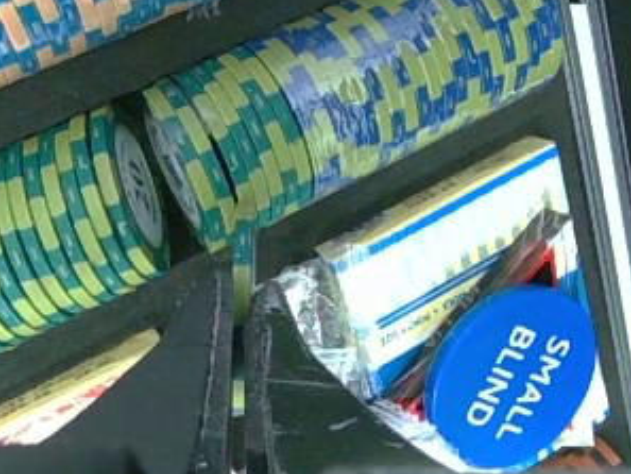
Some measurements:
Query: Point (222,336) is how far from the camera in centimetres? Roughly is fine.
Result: 11
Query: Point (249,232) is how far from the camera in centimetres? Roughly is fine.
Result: 18
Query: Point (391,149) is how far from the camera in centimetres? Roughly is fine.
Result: 18
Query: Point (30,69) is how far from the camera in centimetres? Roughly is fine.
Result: 15
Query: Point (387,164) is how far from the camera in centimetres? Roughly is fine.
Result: 19
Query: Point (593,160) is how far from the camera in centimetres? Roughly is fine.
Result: 22
